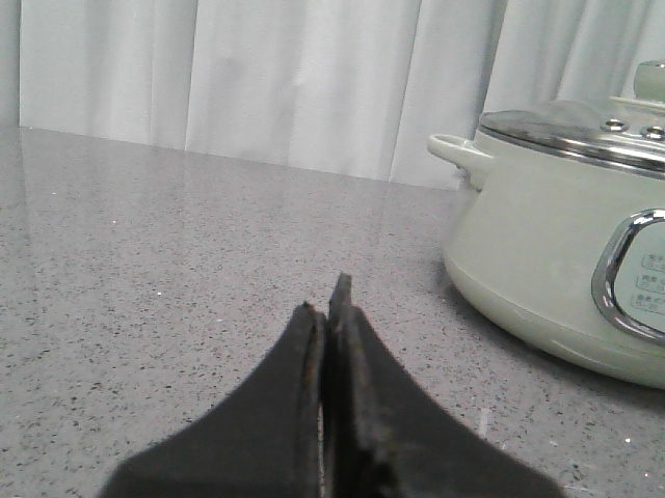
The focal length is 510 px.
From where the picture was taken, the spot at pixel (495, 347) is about 337 mm away.
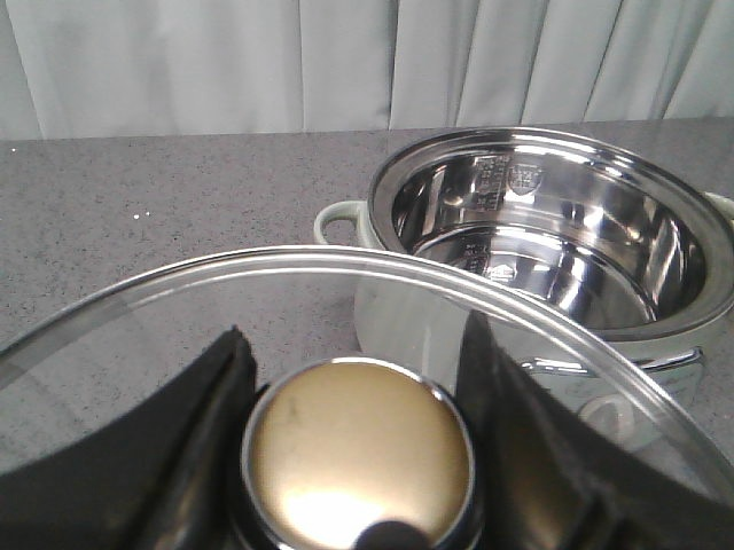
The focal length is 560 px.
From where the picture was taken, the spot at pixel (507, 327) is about 193 mm away.
